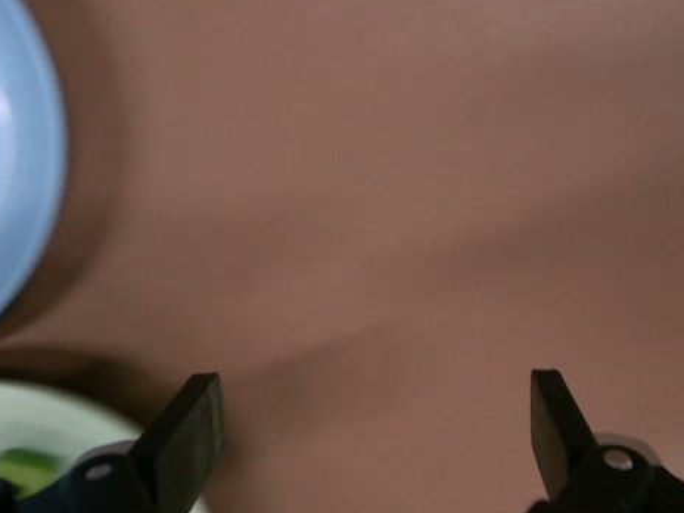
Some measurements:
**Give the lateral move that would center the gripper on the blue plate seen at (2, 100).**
0.154 m to the left or so.

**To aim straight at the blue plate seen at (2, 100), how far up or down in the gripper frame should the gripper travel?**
You need 0.082 m up.

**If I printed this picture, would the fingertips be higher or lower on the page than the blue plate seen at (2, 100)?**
The fingertips are lower in the picture.

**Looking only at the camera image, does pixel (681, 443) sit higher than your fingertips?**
No.

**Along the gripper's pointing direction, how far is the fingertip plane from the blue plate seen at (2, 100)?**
Roughly 0.073 m ahead of the tips.

